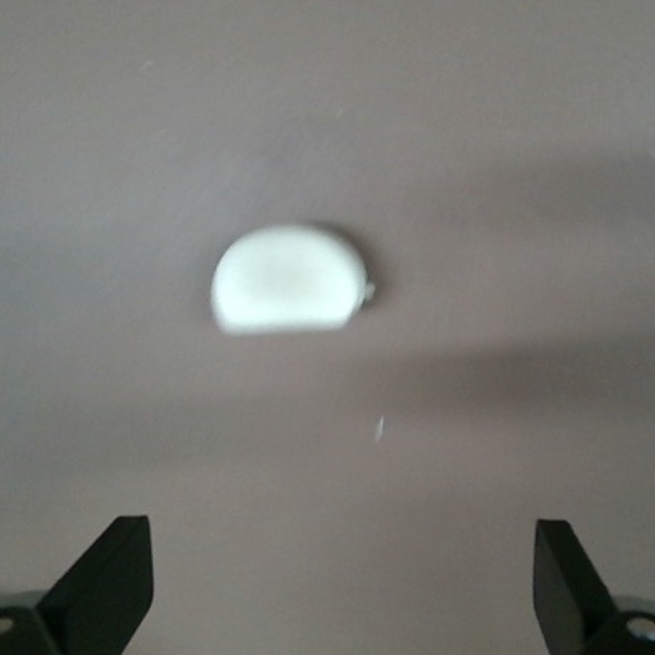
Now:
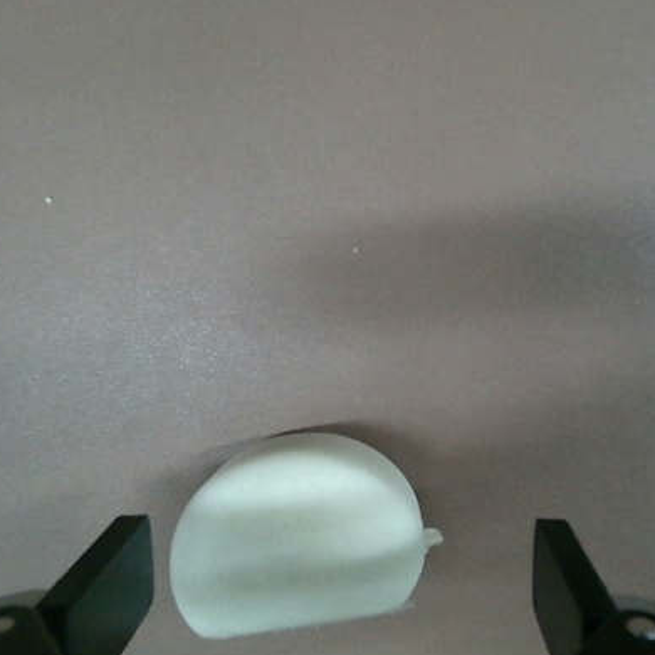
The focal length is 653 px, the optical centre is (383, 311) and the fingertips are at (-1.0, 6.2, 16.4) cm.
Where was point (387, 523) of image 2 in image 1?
[339, 278]
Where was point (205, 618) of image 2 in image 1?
[228, 312]
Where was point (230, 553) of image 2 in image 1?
[247, 283]
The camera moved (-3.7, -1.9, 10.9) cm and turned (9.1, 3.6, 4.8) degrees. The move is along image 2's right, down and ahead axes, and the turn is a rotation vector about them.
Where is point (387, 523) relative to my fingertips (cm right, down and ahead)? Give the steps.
Same point in image 1: (339, 278)
Lens distortion: small
With the camera's turn undone = (339, 278) rotated by (-9.1, -3.6, -4.8) degrees = (299, 388)
Parallax in y = 388 - 523 = -135 px
Pixels from centre = 388 - 311 = 77 px
Depth = (focal length * move down - pixels from centre * move ahead) / parallax = (653 * (-1.9) - 77 * 10.9) / (-135) = (-1240.7 - 839.3) / (-135) = -2080 / (-135) = 15.4 cm
Right of the camera = (x - centre x) * depth / focal length = (387 - 383) * 15.4 / 653 = 0.1 cm
Down from the camera = (y - centre y) * depth / focal length = (523 - 311) * 15.4 / 653 = 5.0 cm
From the fingertips = (right, down, depth) - fingertips = (0.1, 5.0, 15.4) - (-1.0, 6.2, 16.4) = (1.1, -1.2, -1.0) cm
Between the fingers? maybe
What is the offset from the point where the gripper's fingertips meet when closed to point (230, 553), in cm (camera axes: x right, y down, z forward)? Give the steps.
Same point in image 1: (247, 283)
Lens distortion: small
With the camera's turn undone = (247, 283) rotated by (-9.1, -3.6, -4.8) degrees = (205, 401)
Parallax in y = 401 - 553 = -152 px
Pixels from centre = 401 - 311 = 90 px
Depth = (focal length * move down - pixels from centre * move ahead) / parallax = (653 * (-1.9) - 90 * 10.9) / (-152) = (-1240.7 - 981) / (-152) = -2221.7 / (-152) = 14.6 cm
Right of the camera = (x - centre x) * depth / focal length = (230 - 383) * 14.6 / 653 = -3.4 cm
Down from the camera = (y - centre y) * depth / focal length = (553 - 311) * 14.6 / 653 = 5.4 cm
From the fingertips = (right, down, depth) - fingertips = (-3.4, 5.4, 14.6) - (-1.0, 6.2, 16.4) = (-2.4, -0.8, -1.8) cm
Between the fingers? maybe
